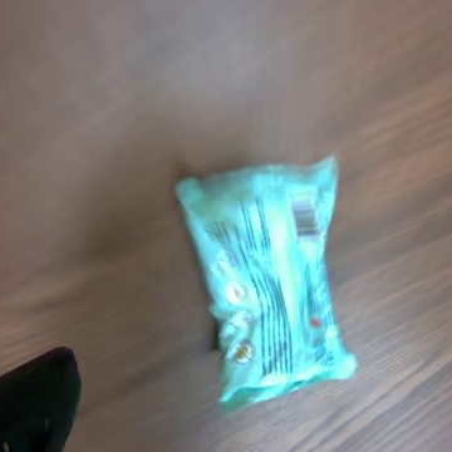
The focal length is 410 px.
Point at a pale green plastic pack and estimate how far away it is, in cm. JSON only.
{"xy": [259, 209], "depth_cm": 20.7}
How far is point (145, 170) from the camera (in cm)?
21.6
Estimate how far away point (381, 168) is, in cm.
24.0
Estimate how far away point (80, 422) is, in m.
0.238
